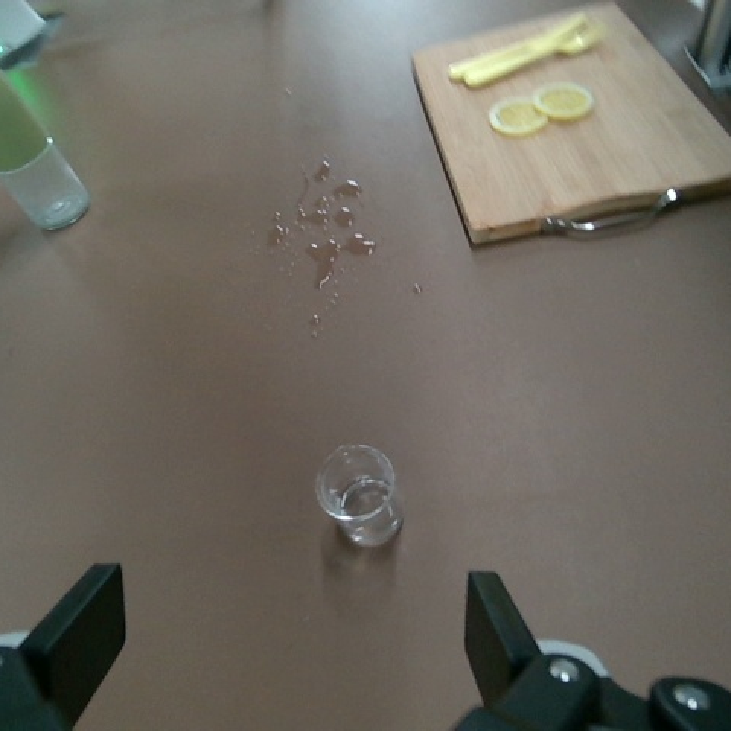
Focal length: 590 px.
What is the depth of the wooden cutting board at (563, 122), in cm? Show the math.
Actual size ~ 24.2 cm
Opposite edges: (441, 156), (688, 89)
Apparent size = sqrt((688 - 441)**2 + (156 - 89)**2) = 256 px
Distance from the camera = focal length * actual size / apparent size = 590 * 24.2 / 256 = 55.8 cm
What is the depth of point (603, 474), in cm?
38.2
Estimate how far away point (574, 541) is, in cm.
36.2
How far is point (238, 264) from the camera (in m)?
0.580
